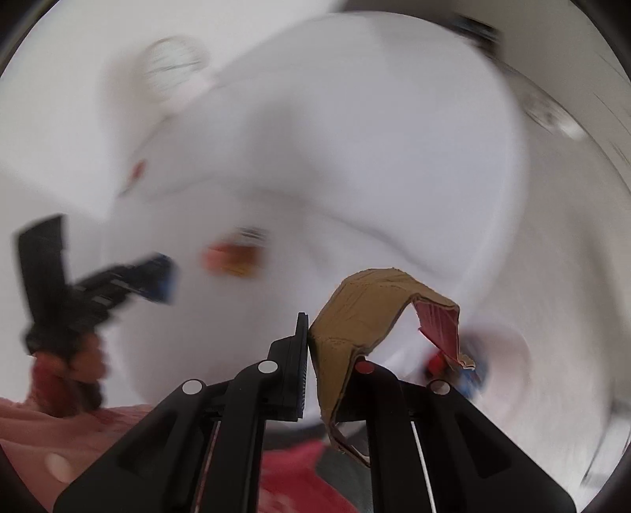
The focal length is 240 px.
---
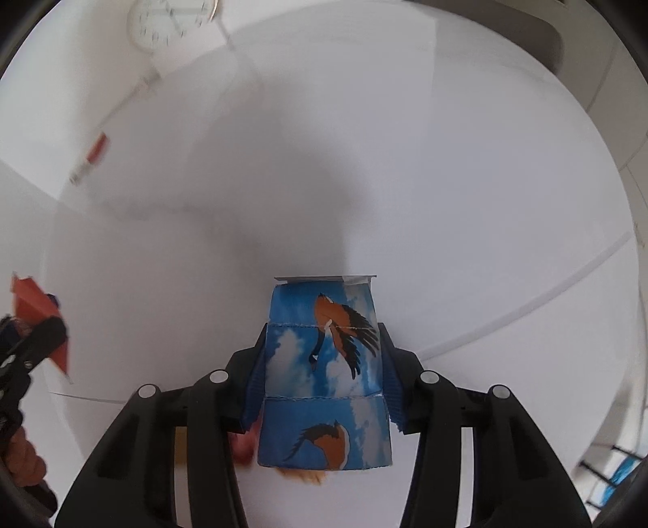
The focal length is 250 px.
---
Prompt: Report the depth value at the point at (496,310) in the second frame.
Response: It's roughly 144 mm from the lens.

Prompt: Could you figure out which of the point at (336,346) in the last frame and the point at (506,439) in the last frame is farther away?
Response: The point at (336,346) in the last frame, I'd say.

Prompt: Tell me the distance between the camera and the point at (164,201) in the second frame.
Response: The depth is 236 mm.

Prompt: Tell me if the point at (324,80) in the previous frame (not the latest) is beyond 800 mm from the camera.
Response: No

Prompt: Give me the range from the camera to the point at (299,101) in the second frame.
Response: Roughly 242 mm from the viewpoint.

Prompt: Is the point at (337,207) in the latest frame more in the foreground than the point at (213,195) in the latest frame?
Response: Yes

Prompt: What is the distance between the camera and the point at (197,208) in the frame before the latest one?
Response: Somewhere near 371 mm.

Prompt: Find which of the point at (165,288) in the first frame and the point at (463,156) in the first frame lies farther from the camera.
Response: The more distant is the point at (463,156) in the first frame.

